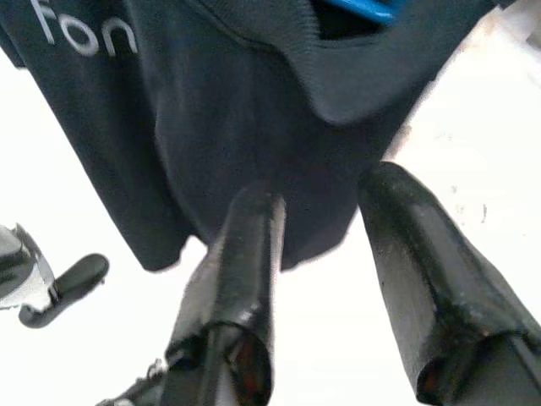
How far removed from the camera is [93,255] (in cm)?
70.8

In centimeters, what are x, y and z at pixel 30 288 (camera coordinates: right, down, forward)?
(-35.4, 13.4, 50.0)

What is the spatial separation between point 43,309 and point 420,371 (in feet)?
2.490

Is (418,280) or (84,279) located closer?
(418,280)

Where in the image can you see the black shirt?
[220, 109]

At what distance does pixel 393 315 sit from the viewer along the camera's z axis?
72 mm

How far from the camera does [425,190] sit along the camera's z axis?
7.5cm

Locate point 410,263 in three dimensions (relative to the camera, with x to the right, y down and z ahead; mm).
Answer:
(26, 12, 64)

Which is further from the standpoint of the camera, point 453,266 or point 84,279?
point 84,279

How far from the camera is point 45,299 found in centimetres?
60.7

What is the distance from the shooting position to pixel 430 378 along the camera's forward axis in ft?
0.206

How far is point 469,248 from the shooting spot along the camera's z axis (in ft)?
0.205

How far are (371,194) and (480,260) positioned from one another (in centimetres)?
3.0

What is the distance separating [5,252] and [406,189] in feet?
1.692

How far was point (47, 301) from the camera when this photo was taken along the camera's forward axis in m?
0.626

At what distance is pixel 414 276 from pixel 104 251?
0.795 meters

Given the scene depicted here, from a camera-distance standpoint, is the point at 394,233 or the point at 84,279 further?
the point at 84,279

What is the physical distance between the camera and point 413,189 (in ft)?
0.248
